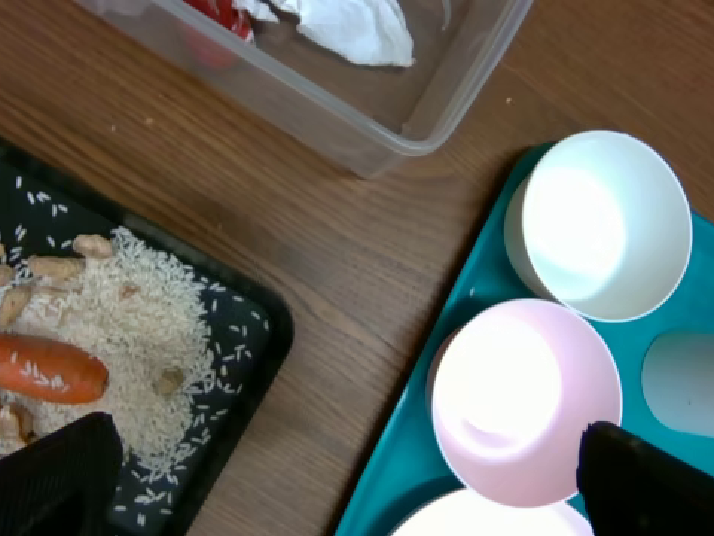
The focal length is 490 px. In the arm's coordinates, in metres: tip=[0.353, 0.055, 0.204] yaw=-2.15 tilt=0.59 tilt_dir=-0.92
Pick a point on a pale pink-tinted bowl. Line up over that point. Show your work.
Pale pink-tinted bowl: at (525, 380)
Where the gripper would land: (277, 355)
Gap right in the picture ≈ 0.166 m
Gap up in the picture ≈ -0.018 m
Picture right, in the arm's axes = (cos(yaw), sin(yaw)) = (cos(-2.15), sin(-2.15)) = (-0.547, -0.837)
Picture up, in the arm's axes = (-sin(yaw), cos(yaw)) = (0.837, -0.547)
Move = gap right * picture right + gap up * picture up = 0.166 * (-0.547, -0.837) + (-0.018) * (0.837, -0.547) = (-0.106, -0.129) m
New position = tip + move = (0.353, 0.055) + (-0.106, -0.129) = (0.247, -0.074) m
Distance to move = sqrt((-0.106)^2 + (-0.129)^2) = 0.167 m
Lined up to begin with (within 0.02 m)? 0.167 >= 0.02, so no
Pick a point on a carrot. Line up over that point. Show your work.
Carrot: at (0, 358)
Where the gripper would land: (277, 355)
Gap right in the picture ≈ -0.145 m
Gap up in the picture ≈ 0.000 m
Picture right, in the arm's axes = (cos(yaw), sin(yaw)) = (cos(-2.15), sin(-2.15)) = (-0.547, -0.837)
Picture up, in the arm's axes = (-sin(yaw), cos(yaw)) = (0.837, -0.547)
Move = gap right * picture right + gap up * picture up = -0.145 * (-0.547, -0.837) + 0.000 * (0.837, -0.547) = (0.079, 0.121) m
New position = tip + move = (0.353, 0.055) + (0.079, 0.121) = (0.432, 0.176) m
Distance to move = sqrt(0.079^2 + 0.121^2) = 0.145 m
Lined up to begin with (within 0.02 m)? 0.145 >= 0.02, so no
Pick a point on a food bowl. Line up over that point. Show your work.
Food bowl: at (598, 225)
Where the gripper would land: (277, 355)
Gap right in the picture ≈ 0.227 m
Gap up in the picture ≈ 0.090 m
Picture right, in the arm's axes = (cos(yaw), sin(yaw)) = (cos(-2.15), sin(-2.15)) = (-0.547, -0.837)
Picture up, in the arm's axes = (-sin(yaw), cos(yaw)) = (0.837, -0.547)
Move = gap right * picture right + gap up * picture up = 0.227 * (-0.547, -0.837) + 0.090 * (0.837, -0.547) = (-0.049, -0.239) m
New position = tip + move = (0.353, 0.055) + (-0.049, -0.239) = (0.304, -0.184) m
Distance to move = sqrt((-0.049)^2 + (-0.239)^2) = 0.244 m
Lined up to begin with (within 0.02 m)? 0.244 >= 0.02, so no
